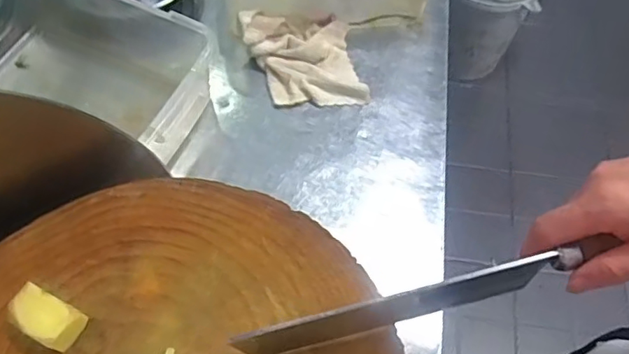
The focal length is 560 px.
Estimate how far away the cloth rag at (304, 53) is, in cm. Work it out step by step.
Opposite edges: (240, 13), (368, 101)
Real size ≈ 20.5 cm
Size in the image = sqrt((368 - 240)^2 + (101 - 13)^2) = 155 px
Depth = focal length * real size / size in the image = 560 * 20.5 / 155 = 74.1 cm
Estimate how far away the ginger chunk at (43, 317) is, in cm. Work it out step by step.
Opposite edges: (11, 299), (78, 338)
Real size ≈ 6.4 cm
Size in the image = sqrt((78 - 11)^2 + (338 - 299)^2) = 78 px
Depth = focal length * real size / size in the image = 560 * 6.4 / 78 = 45.9 cm
